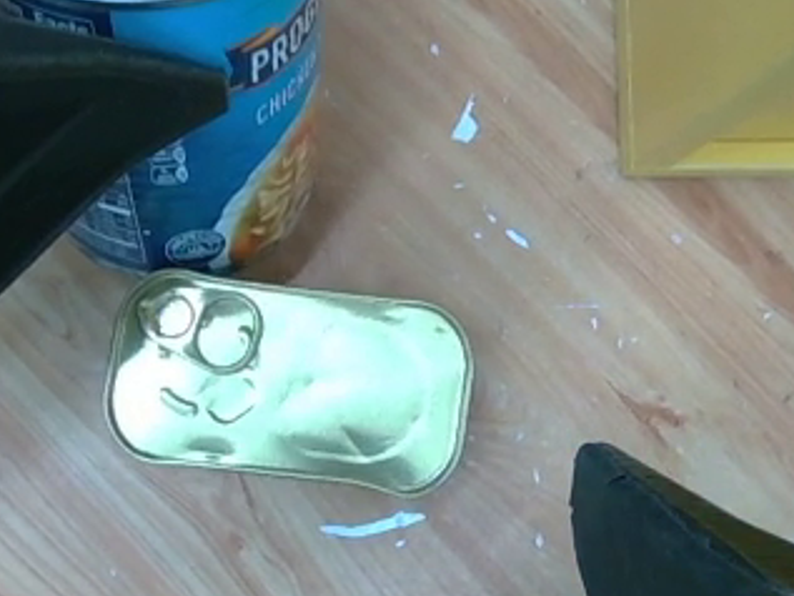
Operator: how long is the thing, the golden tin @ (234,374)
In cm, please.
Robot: Around 10.0 cm
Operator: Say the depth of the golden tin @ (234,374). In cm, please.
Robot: Around 27.5 cm
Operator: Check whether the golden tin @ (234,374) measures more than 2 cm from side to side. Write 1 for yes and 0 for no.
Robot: 1
